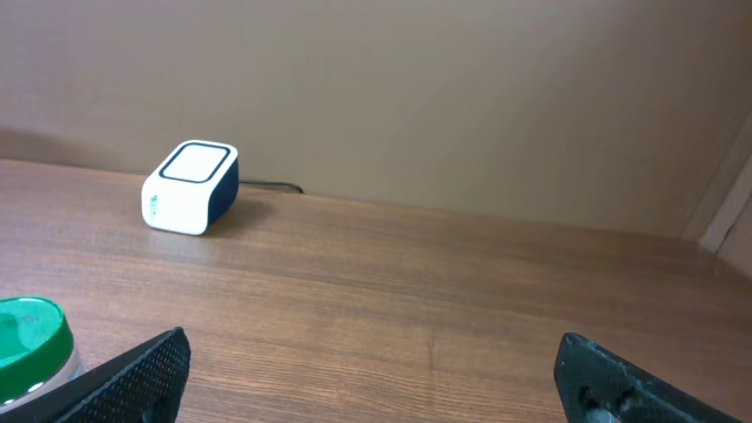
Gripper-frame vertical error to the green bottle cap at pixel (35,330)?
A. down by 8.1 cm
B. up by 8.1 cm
A
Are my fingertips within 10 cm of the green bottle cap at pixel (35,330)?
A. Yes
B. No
B
